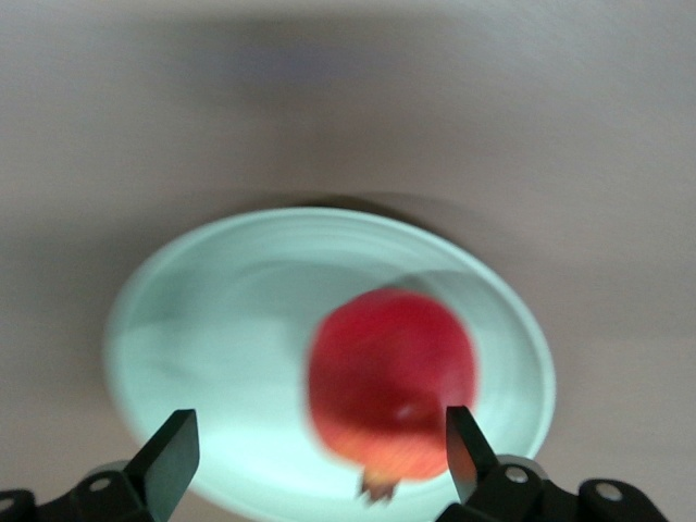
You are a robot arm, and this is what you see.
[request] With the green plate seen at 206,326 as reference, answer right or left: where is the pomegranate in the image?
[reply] Right.
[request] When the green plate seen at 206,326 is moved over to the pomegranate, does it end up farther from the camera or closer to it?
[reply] Closer.
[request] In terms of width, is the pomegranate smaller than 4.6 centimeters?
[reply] Nope.
